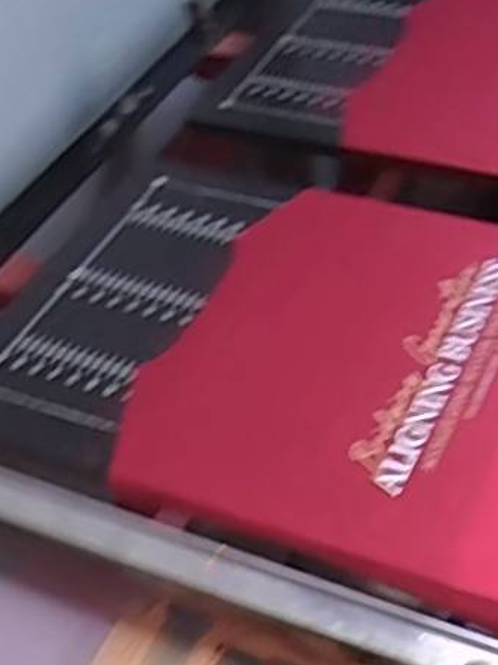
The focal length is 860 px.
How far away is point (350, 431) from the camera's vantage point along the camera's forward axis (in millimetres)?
700

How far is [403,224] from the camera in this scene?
33.65 inches

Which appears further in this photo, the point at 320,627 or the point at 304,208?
the point at 304,208

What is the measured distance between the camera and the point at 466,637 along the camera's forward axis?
0.530 meters

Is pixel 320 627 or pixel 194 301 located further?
pixel 194 301

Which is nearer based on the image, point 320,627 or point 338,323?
point 320,627

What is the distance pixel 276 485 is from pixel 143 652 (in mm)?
159

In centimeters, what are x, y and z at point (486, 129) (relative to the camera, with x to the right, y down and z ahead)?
(26.7, -22.4, 98.6)

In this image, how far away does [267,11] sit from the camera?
1432 millimetres

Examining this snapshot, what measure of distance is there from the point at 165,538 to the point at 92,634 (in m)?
0.085

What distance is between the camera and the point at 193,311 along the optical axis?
0.827 m

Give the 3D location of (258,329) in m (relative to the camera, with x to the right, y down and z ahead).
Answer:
(0.010, -0.001, 0.780)

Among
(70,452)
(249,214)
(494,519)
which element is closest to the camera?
(494,519)

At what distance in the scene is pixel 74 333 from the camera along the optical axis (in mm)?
834

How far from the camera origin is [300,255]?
84.6 cm

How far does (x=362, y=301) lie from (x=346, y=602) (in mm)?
312

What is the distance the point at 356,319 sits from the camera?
2.557 ft

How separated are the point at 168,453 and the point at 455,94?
1.889 feet

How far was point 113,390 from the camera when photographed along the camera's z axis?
77.8 cm

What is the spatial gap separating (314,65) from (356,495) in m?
0.646

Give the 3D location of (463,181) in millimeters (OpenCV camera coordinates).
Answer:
(232, -161, 947)

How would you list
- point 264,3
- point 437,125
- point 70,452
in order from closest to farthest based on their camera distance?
point 70,452 → point 437,125 → point 264,3

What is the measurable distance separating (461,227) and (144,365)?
12.92 inches
